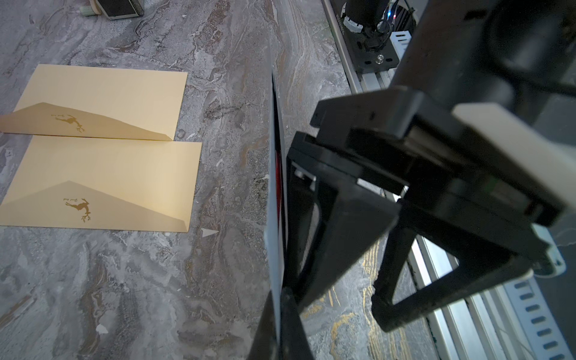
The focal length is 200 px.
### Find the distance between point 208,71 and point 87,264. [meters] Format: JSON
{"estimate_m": 0.273}

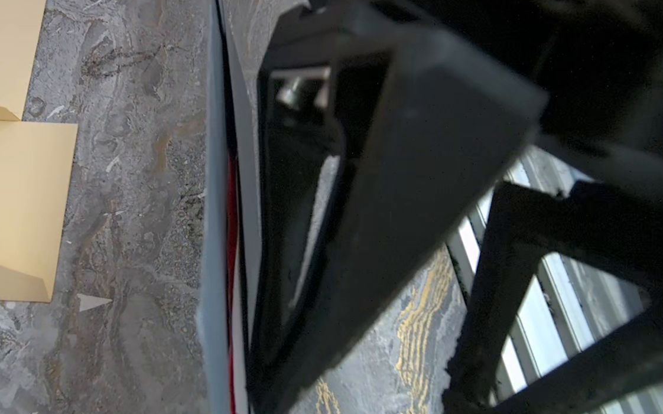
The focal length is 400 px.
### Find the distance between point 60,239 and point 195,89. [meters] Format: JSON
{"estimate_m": 0.127}

